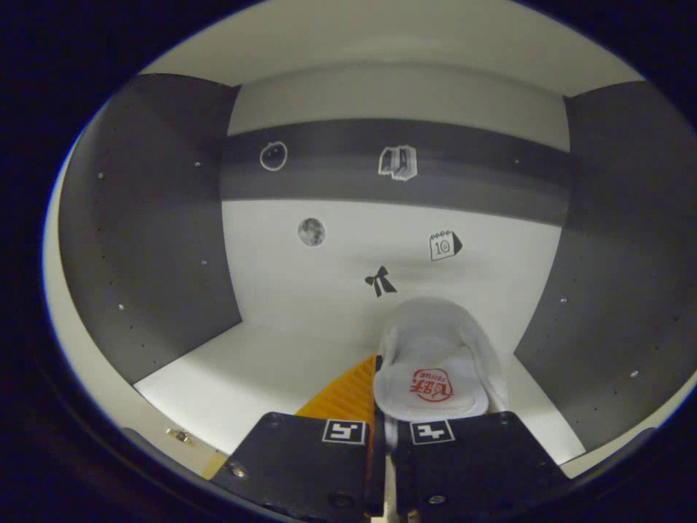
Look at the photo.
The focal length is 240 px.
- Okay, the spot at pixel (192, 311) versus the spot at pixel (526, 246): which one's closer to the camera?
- the spot at pixel (526, 246)
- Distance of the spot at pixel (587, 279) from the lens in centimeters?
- 14.7 cm
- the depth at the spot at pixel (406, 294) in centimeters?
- 30.1 cm
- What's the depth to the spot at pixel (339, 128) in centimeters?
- 24.8 cm
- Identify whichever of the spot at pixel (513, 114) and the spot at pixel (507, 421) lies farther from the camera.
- the spot at pixel (513, 114)
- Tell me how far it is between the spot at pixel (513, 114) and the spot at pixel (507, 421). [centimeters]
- 34.3 cm
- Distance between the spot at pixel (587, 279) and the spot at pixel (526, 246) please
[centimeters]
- 10.0 cm
